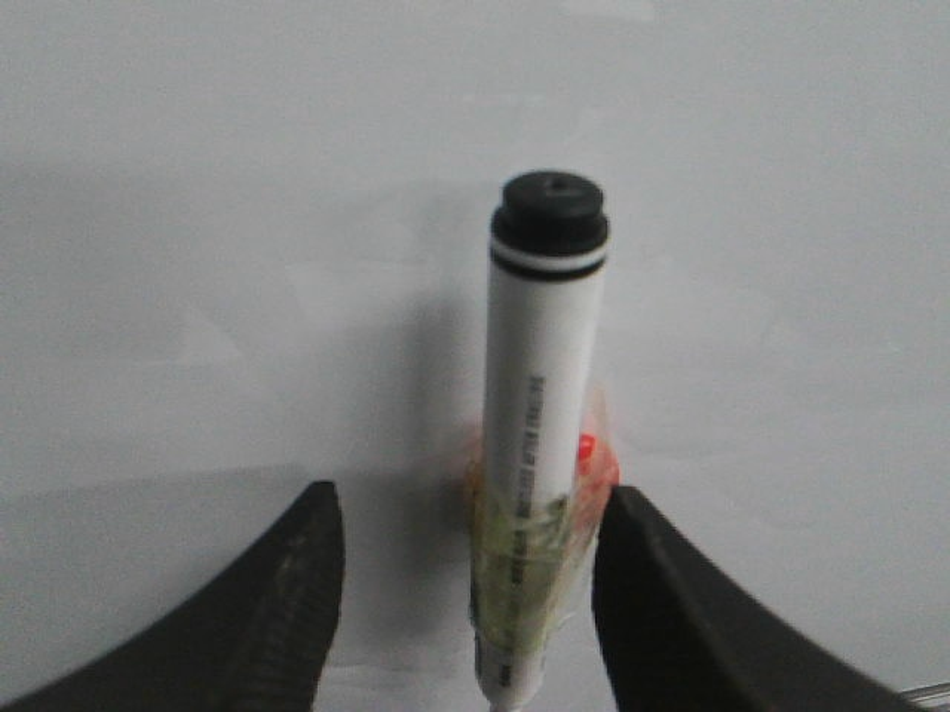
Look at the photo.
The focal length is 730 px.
Measured in the wrist cam image, the marker @ <549, 223>'s vertical distance from the end effector's aim line is 5.2 centimeters up.
The depth at the marker @ <549, 223> is 9.2 centimeters.
Centering the tool tip on the marker @ <549, 223> calls for a sideways translation of 1.0 centimeters to the right.
